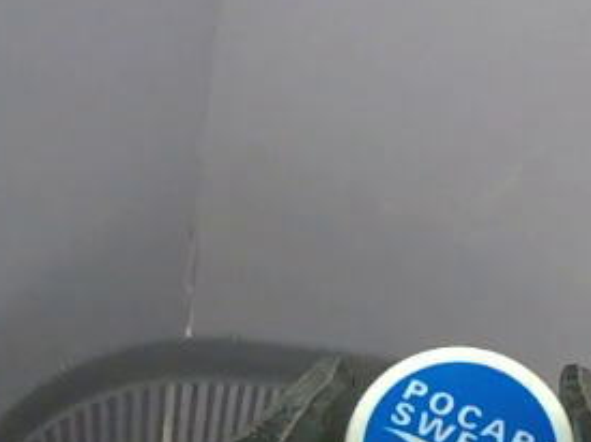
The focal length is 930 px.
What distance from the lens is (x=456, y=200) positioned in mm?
429

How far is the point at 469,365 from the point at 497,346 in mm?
346

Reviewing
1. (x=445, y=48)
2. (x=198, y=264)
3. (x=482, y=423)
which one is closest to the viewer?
(x=482, y=423)

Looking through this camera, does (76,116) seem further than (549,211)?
No

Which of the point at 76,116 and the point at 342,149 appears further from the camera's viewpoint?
the point at 342,149

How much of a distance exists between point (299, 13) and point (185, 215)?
12.3 centimetres

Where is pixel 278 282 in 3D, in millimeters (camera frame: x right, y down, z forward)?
(-7, 32, 498)

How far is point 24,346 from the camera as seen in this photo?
0.392 m

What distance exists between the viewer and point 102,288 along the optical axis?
0.436 meters

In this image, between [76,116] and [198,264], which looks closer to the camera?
[76,116]

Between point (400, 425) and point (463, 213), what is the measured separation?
0.321 meters

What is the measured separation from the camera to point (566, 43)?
37.3 cm

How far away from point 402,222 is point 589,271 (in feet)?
0.305

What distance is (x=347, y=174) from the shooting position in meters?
0.451

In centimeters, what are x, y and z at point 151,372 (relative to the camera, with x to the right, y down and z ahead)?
(-5.1, 5.6, 35.9)

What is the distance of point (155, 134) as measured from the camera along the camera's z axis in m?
0.426

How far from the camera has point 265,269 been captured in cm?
49.8

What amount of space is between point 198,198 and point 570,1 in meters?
0.217

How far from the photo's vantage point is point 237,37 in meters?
0.443

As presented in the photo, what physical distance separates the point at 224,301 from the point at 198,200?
0.060 meters

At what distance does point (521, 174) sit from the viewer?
0.407m

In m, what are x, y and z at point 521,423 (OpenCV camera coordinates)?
(0.028, 0.026, 0.114)

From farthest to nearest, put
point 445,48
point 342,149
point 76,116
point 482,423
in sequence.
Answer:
point 342,149 → point 445,48 → point 76,116 → point 482,423
